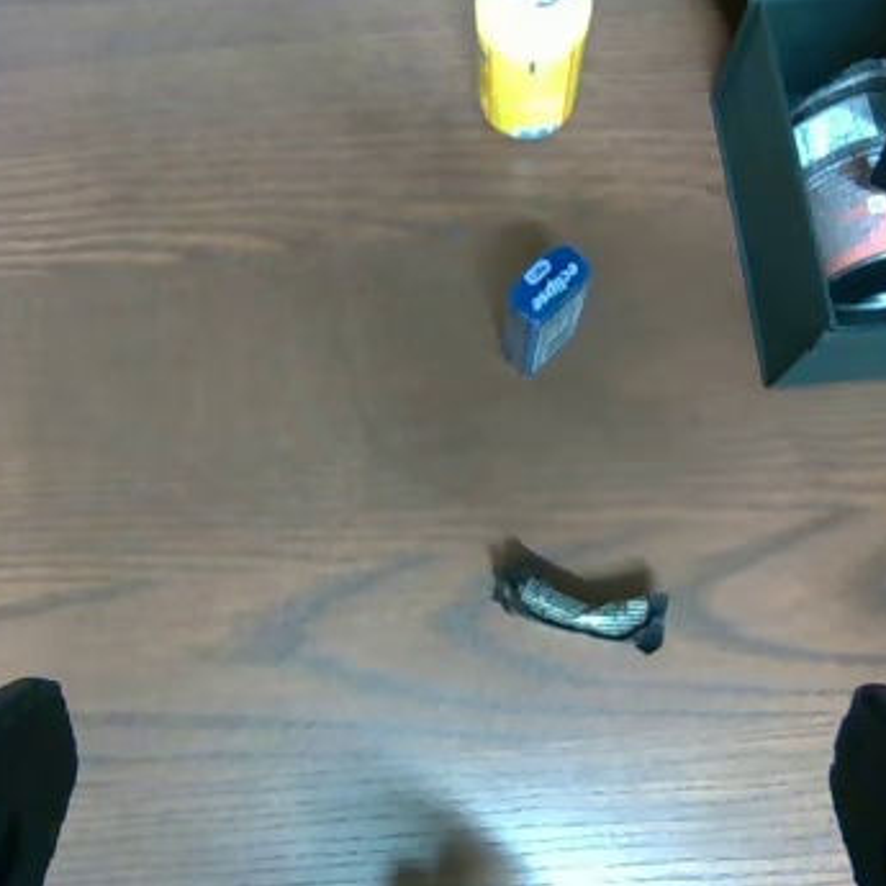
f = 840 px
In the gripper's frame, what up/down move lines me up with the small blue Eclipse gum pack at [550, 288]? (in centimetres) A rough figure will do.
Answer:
down 4
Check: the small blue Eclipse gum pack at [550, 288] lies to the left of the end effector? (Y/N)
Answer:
N
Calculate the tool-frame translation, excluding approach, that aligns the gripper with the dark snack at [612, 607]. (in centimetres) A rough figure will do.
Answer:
right 8, down 17
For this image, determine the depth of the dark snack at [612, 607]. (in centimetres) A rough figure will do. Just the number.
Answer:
39
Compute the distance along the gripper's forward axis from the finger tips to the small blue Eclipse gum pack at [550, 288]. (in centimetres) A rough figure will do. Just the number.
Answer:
29
